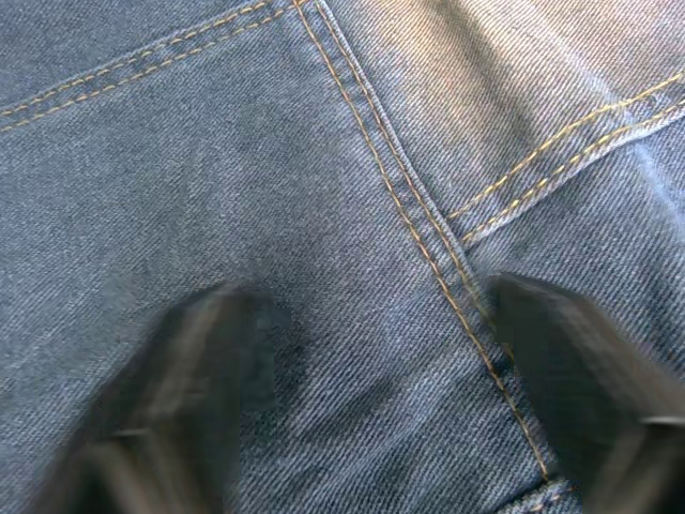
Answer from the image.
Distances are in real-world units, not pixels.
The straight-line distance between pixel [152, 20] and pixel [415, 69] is 3.1 inches.
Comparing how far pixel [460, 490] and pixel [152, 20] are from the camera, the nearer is pixel [460, 490].
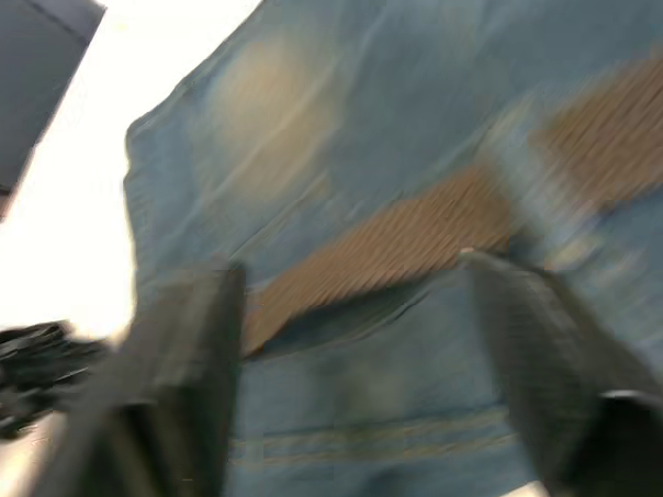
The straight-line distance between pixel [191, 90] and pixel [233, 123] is 3.6 inches.
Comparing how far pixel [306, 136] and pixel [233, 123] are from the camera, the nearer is pixel [306, 136].
